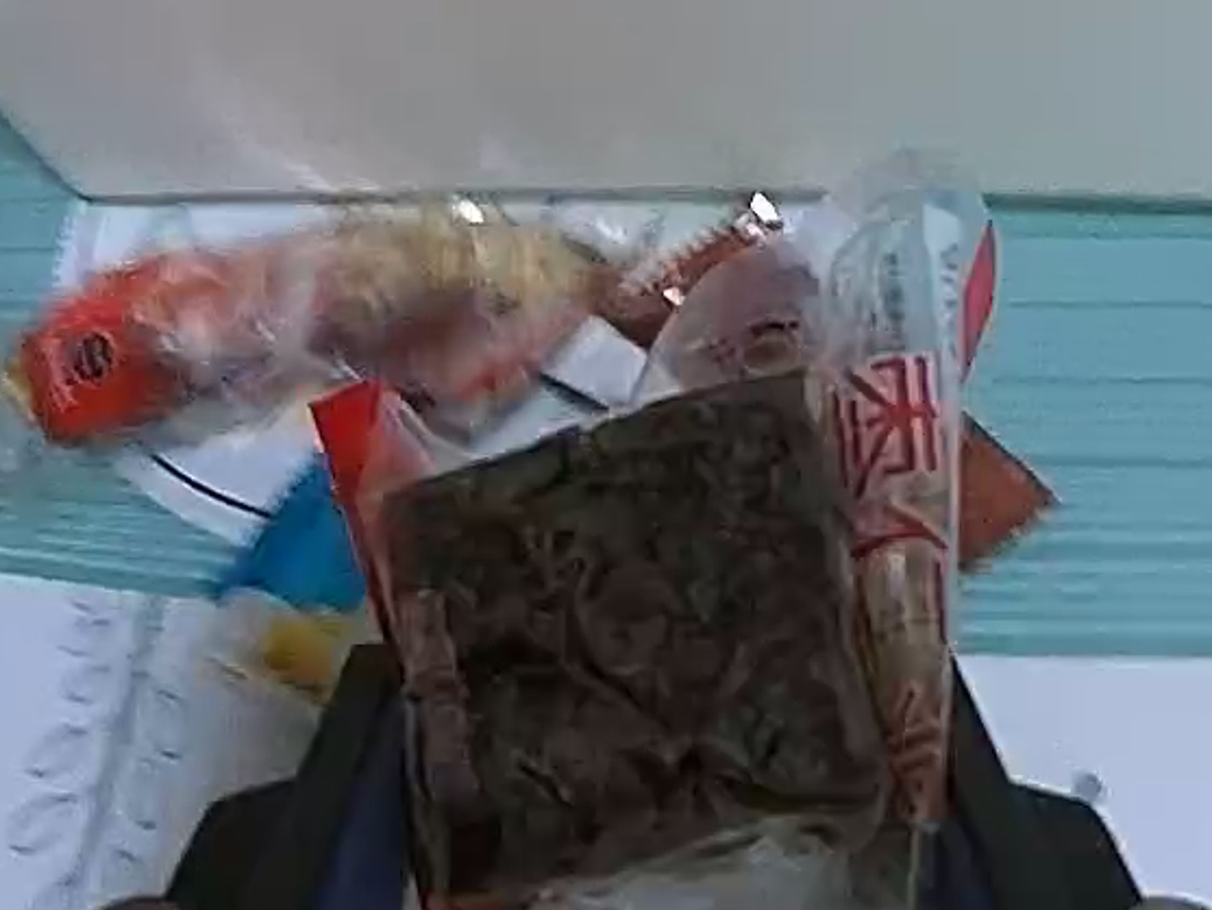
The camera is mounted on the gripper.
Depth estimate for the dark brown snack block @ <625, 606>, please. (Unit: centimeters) 10.8
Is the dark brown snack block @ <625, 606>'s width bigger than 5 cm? No.
